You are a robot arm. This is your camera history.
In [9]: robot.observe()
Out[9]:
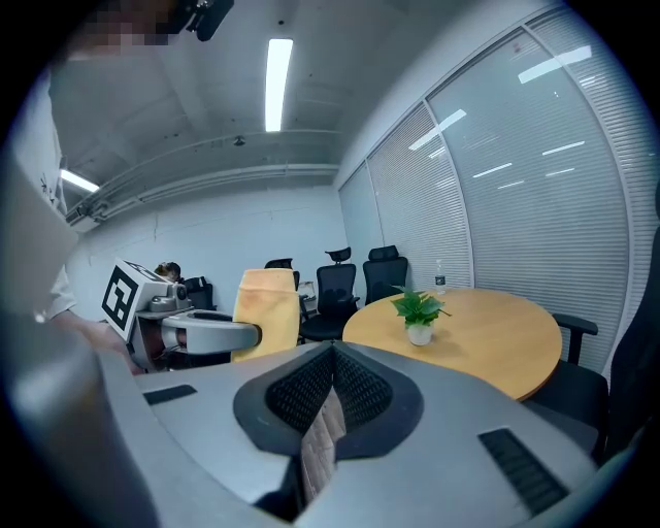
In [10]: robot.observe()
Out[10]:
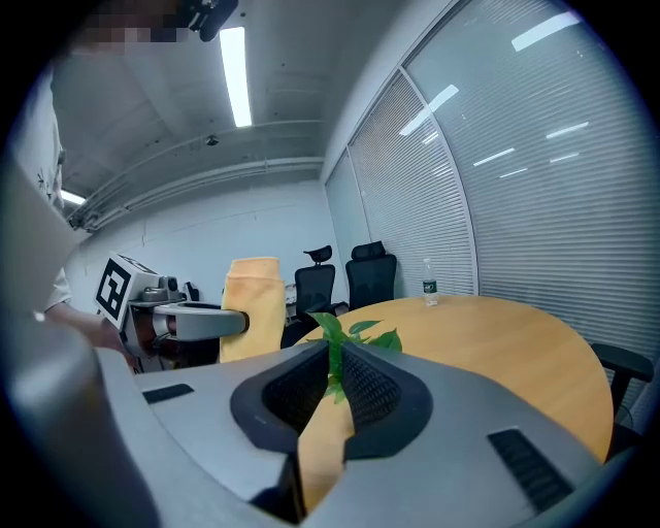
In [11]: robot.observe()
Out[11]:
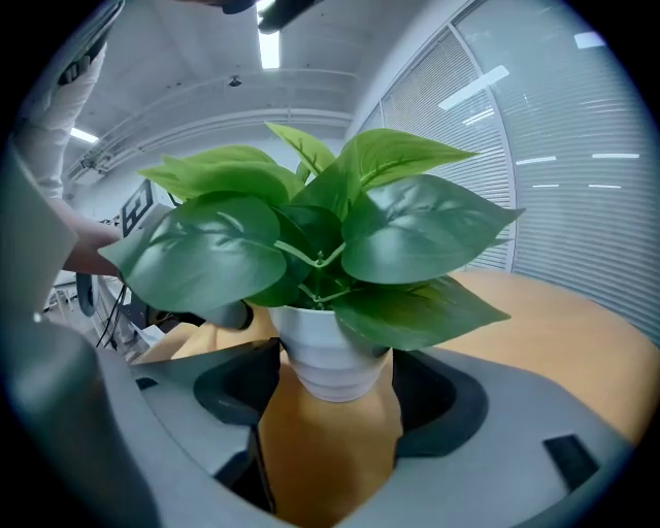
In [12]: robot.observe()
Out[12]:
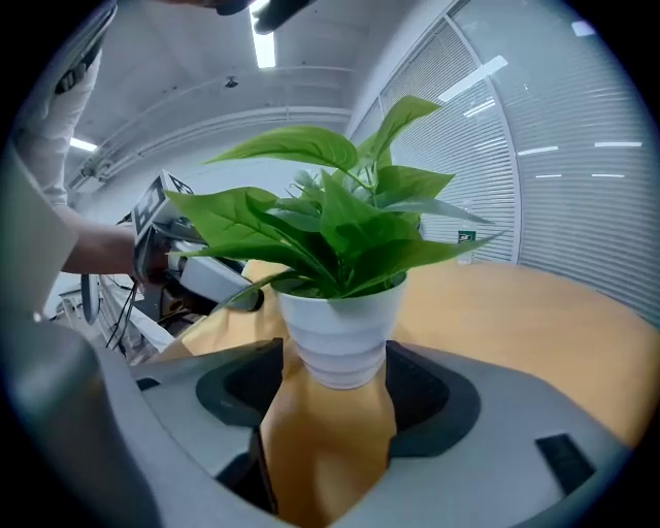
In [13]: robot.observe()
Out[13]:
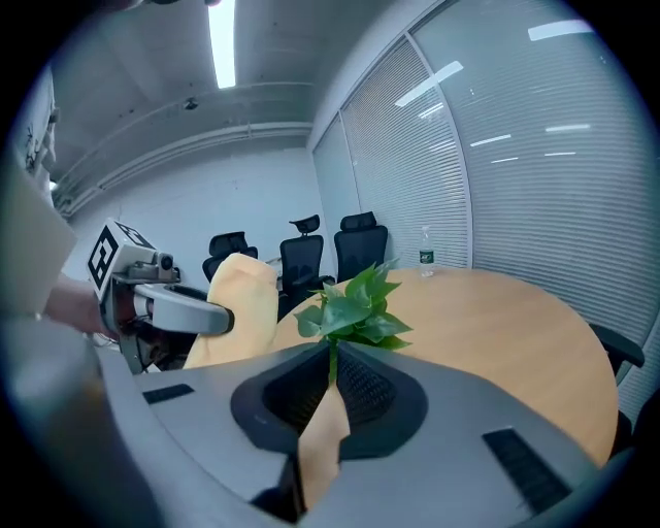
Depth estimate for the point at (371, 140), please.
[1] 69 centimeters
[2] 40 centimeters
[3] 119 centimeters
3

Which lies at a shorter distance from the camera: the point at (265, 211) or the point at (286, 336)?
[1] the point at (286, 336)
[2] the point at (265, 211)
1

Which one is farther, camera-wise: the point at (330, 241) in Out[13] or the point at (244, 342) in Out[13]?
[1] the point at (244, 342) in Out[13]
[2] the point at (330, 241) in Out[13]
2

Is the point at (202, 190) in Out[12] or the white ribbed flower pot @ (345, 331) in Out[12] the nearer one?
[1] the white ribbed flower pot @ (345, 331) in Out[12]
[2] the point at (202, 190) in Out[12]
1

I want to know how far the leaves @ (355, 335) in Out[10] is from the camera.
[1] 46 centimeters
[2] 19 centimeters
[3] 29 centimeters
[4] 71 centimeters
3

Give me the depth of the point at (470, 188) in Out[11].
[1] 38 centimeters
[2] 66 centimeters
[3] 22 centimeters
2

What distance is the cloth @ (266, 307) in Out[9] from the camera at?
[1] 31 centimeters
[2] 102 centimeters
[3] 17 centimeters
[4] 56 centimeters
3

